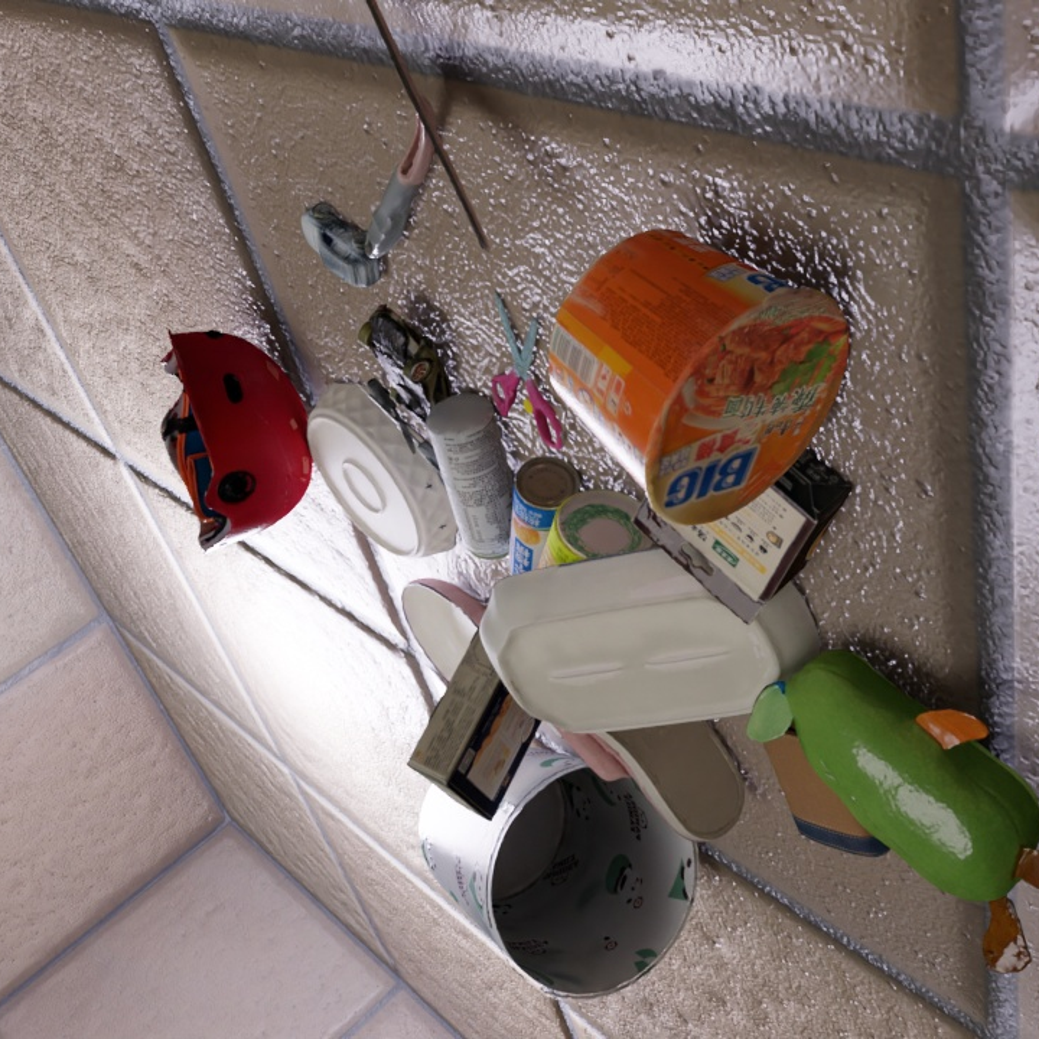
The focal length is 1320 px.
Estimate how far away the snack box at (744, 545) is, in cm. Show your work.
Edges: (813, 449), (698, 582)
True size ≈ 11.6 cm
Size in pixels = sqrt((813 - 698)^2 + (582 - 449)^2) = 176 px
Depth = focal length * true size / size in pixels = 1320 * 11.6 / 176 = 87.0 cm
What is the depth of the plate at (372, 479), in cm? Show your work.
Edges: (320, 393), (454, 548)
True size ≈ 20.6 cm
Size in pixels = sqrt((454 - 320)^2 + (548 - 393)^2) = 205 px
Depth = focal length * true size / size in pixels = 1320 * 20.6 / 205 = 132.6 cm
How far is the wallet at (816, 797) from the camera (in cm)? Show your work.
Edges: (774, 739), (871, 857)
True size ≈ 12.0 cm
Size in pixels = sqrt((871 - 774)^2 + (857 - 739)^2) = 153 px
Depth = focal length * true size / size in pixels = 1320 * 12.0 / 153 = 103.5 cm
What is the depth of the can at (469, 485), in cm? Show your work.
Edges: (456, 393), (502, 559)
True size ≈ 14.9 cm
Size in pixels = sqrt((502 - 456)^2 + (559 - 393)^2) = 172 px
Depth = focal length * true size / size in pixels = 1320 * 14.9 / 172 = 114.3 cm
